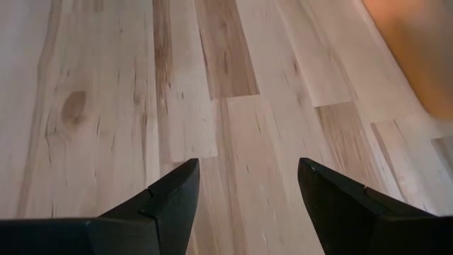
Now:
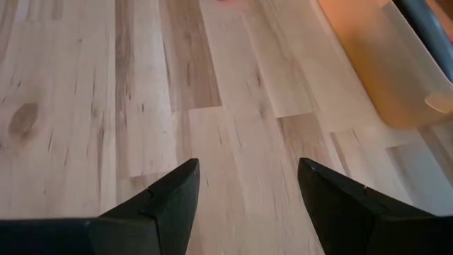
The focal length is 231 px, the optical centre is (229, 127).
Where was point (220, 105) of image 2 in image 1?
[257, 93]
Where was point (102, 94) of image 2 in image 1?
[144, 82]
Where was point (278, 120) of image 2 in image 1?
[316, 109]
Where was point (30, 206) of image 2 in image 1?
[84, 186]
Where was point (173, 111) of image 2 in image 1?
[212, 99]
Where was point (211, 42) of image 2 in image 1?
[246, 31]
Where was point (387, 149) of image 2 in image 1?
[431, 140]
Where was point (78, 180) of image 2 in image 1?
[125, 163]
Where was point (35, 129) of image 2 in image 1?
[84, 115]
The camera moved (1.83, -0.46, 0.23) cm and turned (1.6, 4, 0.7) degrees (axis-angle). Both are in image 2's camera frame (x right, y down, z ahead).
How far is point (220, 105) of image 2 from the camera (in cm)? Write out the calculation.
Same point in image 1: (257, 93)
Lens distortion: small
Without the rotation = (257, 93) rotated by (-1.6, -4, -0.7) degrees = (240, 100)
Disparity in x = 240 - 220 = 20 px
Pixels from centre = 240 - 229 = 11 px
Depth = (focal length · move right - pixels from centre · move ahead) / disparity = (231 · 1.83 - 11 · 0.23) / 20 = (422.73 - 2.53) / 20 = 420.2 / 20 = 21.0 cm
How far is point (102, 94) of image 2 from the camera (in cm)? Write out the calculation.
Same point in image 1: (144, 82)
Lens distortion: small
Without the rotation = (144, 82) rotated by (-1.6, -4, -0.7) degrees = (125, 89)
Disparity in x = 125 - 102 = 23 px
Pixels from centre = 125 - 229 = -104 px
Depth = (focal length · move right - pixels from centre · move ahead) / disparity = (231 · 1.83 - (-104) · 0.23) / 23 = (422.73 - (-23.92)) / 23 = 446.65 / 23 = 19.4 cm
